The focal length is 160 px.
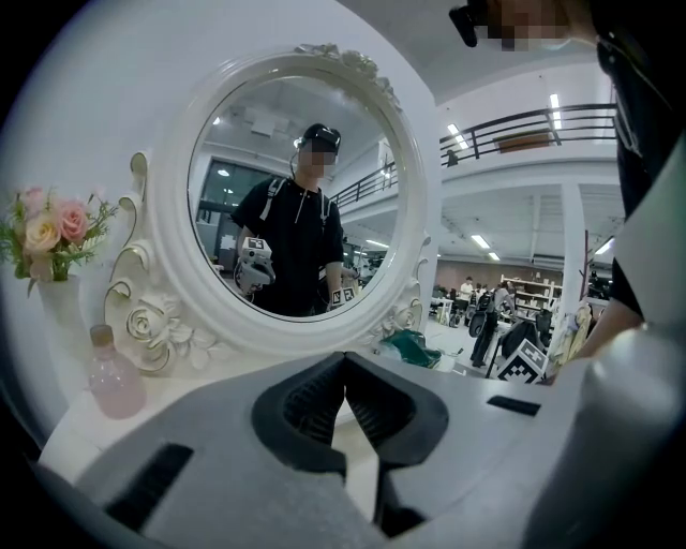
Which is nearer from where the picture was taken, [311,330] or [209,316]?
[209,316]

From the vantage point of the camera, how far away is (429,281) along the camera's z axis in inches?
20.66

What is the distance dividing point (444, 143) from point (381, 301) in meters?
4.053

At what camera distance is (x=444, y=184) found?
91.51 inches

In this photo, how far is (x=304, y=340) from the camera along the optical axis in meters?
0.252

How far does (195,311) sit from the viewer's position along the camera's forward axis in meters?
0.166

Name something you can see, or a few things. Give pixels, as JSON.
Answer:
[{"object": "small pink bottle", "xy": [113, 375]}]

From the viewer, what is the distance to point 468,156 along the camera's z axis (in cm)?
201.4

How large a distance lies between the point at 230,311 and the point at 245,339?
0.152ft

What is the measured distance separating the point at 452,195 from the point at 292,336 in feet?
10.035

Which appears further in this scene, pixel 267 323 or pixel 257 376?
pixel 267 323

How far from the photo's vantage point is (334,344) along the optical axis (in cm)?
28.3

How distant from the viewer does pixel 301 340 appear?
249mm

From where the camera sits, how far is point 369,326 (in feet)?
1.058

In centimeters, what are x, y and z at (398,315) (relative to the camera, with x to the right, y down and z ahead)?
(13.5, 10.4, 37.6)

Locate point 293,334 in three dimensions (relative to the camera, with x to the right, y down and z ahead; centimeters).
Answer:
(-7.9, 9.7, 24.4)

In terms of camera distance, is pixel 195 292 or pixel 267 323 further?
pixel 267 323

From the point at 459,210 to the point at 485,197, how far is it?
0.711m
